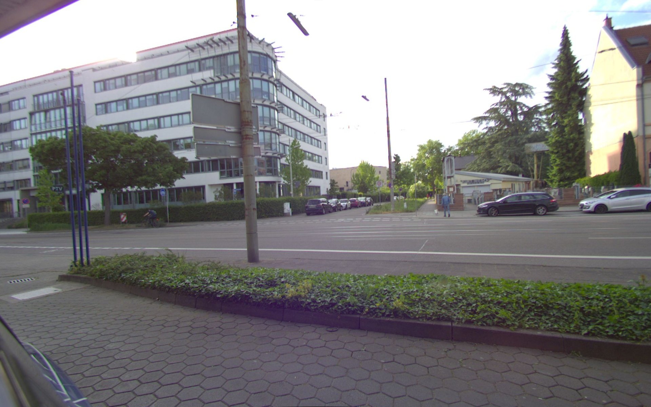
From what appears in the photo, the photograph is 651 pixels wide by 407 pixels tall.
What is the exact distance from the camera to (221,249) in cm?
1343

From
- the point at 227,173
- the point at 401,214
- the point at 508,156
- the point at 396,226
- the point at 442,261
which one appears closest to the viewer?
the point at 442,261

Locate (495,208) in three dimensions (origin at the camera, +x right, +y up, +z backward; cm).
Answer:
(1199, -38, -2322)

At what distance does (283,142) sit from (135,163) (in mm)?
22187

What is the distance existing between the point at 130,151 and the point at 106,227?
26.8 ft

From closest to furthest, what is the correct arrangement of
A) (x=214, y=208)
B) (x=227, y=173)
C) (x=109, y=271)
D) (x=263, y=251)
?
1. (x=109, y=271)
2. (x=263, y=251)
3. (x=214, y=208)
4. (x=227, y=173)

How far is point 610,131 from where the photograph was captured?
31430 millimetres

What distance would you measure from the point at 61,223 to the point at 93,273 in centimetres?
4116

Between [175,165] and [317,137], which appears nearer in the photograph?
[175,165]

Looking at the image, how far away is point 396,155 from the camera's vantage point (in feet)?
130

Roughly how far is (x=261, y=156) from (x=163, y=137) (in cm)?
3994

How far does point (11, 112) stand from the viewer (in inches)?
2119

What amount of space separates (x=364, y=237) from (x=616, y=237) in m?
8.34

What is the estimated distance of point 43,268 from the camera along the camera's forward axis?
418 inches

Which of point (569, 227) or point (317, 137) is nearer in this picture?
point (569, 227)

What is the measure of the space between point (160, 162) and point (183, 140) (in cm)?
781

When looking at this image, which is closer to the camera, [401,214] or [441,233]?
[441,233]

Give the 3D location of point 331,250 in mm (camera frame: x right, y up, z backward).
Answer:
(383, -1599, -11542)

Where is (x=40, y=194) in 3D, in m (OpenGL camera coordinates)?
(-34.68, 0.92, -41.90)

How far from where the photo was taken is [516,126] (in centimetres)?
7329

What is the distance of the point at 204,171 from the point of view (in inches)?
1683

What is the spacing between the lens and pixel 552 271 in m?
6.69

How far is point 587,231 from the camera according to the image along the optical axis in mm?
12398
